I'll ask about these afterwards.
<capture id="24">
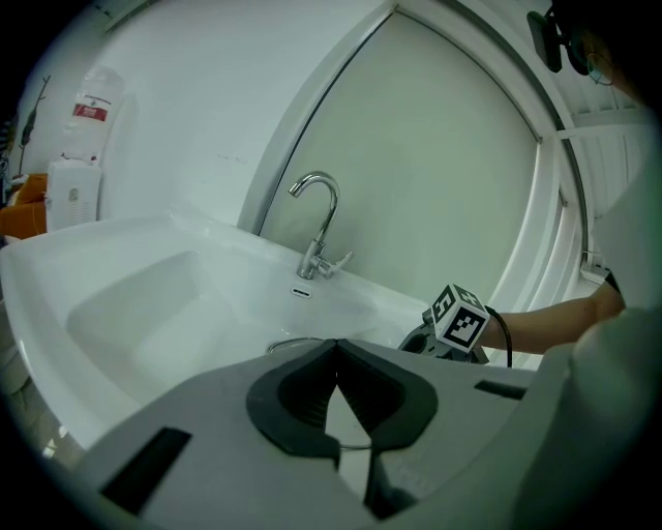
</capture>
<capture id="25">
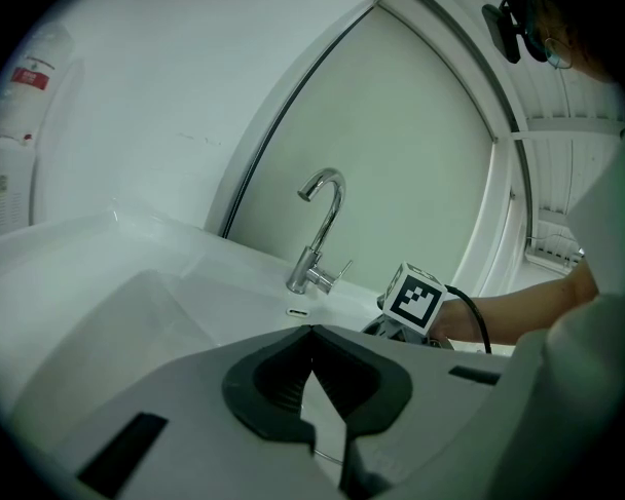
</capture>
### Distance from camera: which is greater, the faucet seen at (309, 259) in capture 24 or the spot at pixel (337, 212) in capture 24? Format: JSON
{"estimate": "spot at pixel (337, 212) in capture 24"}

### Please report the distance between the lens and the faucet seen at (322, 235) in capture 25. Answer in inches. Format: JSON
{"estimate_in": 13.3}

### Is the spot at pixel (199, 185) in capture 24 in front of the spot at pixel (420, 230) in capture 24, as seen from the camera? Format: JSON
{"estimate": true}

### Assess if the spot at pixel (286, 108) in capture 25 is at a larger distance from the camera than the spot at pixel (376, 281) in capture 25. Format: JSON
{"estimate": false}

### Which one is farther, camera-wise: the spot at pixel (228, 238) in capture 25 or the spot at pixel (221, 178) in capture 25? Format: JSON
{"estimate": "spot at pixel (228, 238) in capture 25"}

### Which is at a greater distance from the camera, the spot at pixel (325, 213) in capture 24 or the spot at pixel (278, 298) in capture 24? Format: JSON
{"estimate": "spot at pixel (325, 213) in capture 24"}

